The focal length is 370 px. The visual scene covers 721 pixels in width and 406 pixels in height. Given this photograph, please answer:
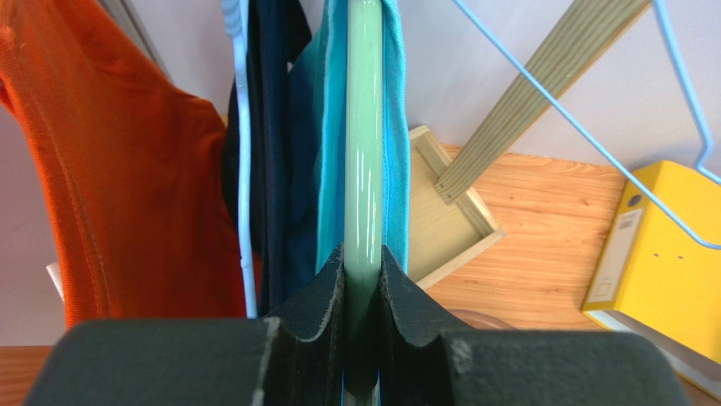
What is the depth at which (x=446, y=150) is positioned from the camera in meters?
0.699

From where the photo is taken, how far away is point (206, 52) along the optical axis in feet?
1.761

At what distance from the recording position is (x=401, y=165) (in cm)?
14.7

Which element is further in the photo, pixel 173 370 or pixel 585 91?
pixel 585 91

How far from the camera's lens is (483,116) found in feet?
2.046

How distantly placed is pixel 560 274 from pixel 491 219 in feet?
0.554

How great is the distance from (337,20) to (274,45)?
0.115 feet

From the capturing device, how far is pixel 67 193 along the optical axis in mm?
179

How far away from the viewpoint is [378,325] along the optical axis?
0.119m

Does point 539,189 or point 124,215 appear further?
point 539,189

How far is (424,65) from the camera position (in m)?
0.528

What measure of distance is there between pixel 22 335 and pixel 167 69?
1.329ft

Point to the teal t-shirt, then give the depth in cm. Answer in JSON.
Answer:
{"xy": [394, 127], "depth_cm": 14.2}

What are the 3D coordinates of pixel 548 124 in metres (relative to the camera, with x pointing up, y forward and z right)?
(0.143, 0.631, 0.318)

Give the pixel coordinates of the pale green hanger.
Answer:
(364, 127)

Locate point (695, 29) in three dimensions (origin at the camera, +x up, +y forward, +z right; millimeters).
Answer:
(216, 443, 403)

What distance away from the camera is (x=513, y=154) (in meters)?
0.717

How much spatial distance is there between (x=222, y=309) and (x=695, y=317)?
0.659m
